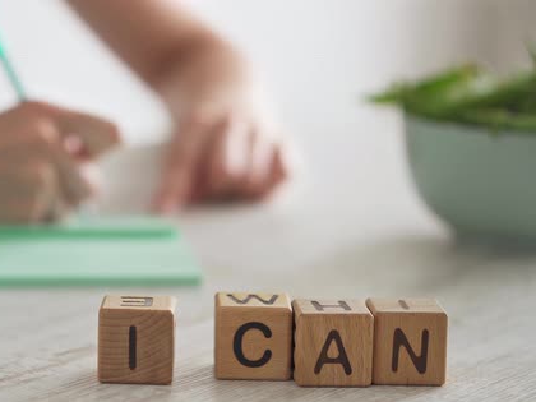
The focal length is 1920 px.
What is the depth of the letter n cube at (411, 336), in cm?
80.2
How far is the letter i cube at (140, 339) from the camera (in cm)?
79.5
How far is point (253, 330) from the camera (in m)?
0.804
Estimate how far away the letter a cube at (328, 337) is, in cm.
79.8
